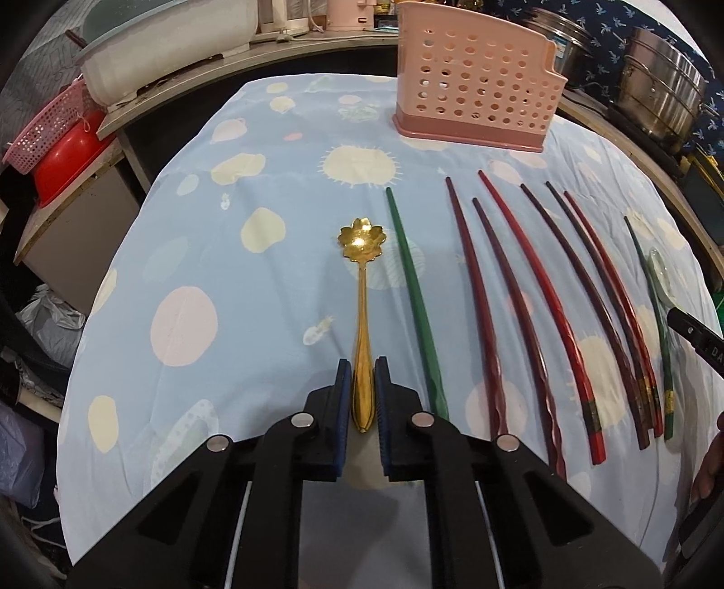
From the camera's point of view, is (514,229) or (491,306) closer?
(491,306)

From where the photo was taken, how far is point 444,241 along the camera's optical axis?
0.17 meters

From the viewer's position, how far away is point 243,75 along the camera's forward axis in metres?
0.36

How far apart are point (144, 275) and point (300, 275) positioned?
0.12 meters

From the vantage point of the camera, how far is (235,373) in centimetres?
12.4

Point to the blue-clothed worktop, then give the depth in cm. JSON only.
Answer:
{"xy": [254, 290], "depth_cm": 15.0}

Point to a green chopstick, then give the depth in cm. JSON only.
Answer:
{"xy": [414, 299], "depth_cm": 14.9}

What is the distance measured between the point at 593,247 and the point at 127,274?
37.5 cm

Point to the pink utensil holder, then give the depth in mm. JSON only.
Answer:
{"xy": [475, 86], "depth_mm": 197}

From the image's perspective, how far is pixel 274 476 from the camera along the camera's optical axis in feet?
0.17

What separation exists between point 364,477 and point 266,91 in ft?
1.51

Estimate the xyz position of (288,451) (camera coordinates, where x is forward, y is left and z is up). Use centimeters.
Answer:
(6.2, 1.9, -4.0)

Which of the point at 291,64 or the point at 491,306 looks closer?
the point at 491,306

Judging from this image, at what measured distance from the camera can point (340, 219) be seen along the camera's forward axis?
18.2cm

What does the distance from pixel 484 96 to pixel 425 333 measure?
0.797ft

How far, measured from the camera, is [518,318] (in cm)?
14.4

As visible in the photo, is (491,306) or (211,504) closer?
(211,504)

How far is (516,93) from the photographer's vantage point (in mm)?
196

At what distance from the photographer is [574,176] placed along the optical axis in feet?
0.77

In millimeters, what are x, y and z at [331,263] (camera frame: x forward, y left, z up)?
(162, 18, 18)
